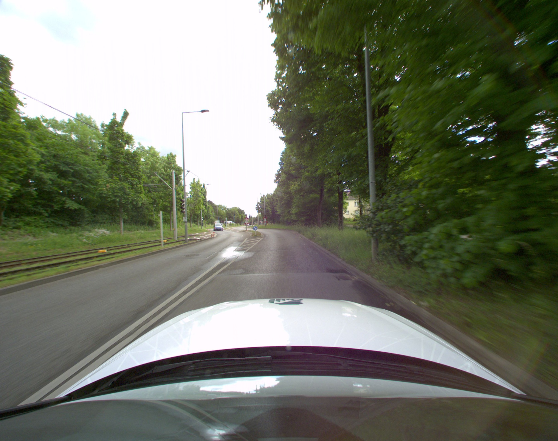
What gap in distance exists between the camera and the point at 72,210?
22553 millimetres

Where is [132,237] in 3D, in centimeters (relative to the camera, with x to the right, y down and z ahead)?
(-1583, 191, 2192)

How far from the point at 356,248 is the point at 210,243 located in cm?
1086

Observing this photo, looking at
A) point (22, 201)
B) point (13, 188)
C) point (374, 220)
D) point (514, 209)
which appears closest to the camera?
point (514, 209)

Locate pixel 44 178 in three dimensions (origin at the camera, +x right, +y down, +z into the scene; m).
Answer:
(-19.35, -3.27, 16.91)

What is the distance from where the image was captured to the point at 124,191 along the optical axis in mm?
20450

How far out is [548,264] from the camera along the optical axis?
3252mm

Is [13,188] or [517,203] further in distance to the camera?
[13,188]

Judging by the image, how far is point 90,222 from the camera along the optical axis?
940 inches

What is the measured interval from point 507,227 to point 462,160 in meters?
1.32

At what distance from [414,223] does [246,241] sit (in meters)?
11.8

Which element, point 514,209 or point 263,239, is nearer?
point 514,209

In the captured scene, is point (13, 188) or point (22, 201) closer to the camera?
point (13, 188)

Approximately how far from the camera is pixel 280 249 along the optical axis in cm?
1054

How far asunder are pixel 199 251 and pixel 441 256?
10.2m

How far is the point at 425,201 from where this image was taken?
498 centimetres

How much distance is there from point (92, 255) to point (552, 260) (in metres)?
17.3

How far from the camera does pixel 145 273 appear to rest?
628 centimetres

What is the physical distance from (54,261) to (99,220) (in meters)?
17.9

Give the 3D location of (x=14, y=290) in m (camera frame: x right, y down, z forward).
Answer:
(-6.19, 1.62, 4.81)

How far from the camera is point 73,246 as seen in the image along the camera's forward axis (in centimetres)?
1534

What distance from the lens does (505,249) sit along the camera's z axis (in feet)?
11.6

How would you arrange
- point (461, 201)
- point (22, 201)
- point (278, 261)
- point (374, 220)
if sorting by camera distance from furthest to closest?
1. point (22, 201)
2. point (278, 261)
3. point (374, 220)
4. point (461, 201)
